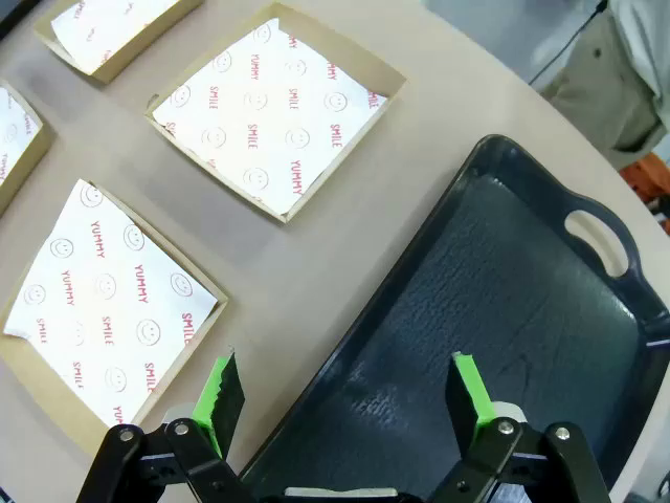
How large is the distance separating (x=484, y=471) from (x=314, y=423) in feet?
0.583

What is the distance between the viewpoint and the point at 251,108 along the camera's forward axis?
0.264 metres

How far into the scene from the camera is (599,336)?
27.3 cm

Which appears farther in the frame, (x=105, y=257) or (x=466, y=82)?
(x=466, y=82)

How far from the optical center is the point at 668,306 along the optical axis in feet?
0.977

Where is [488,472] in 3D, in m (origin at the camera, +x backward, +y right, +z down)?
(-0.071, 0.033, 0.047)

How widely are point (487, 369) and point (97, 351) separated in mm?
277

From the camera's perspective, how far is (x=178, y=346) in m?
0.231

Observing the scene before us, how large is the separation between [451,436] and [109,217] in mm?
279

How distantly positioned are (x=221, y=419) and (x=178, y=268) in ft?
0.486

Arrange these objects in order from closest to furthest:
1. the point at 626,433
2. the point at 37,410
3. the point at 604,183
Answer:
the point at 37,410 → the point at 626,433 → the point at 604,183

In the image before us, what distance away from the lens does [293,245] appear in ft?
0.829

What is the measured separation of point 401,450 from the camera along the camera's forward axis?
235mm

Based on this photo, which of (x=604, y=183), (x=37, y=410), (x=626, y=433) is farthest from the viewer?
(x=604, y=183)

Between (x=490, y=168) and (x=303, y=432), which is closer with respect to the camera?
(x=303, y=432)

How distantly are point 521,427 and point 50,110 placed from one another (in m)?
0.380

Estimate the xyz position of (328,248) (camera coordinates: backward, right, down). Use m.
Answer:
(-0.256, -0.008, -0.008)

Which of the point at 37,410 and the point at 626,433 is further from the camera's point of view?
the point at 626,433

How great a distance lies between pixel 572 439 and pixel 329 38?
0.300 metres

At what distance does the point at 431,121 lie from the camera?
284 mm

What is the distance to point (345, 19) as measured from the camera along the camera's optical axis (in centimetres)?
29.3

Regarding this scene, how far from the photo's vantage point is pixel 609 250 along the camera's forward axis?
0.949ft

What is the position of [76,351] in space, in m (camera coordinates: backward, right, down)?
(-0.219, -0.186, 0.065)
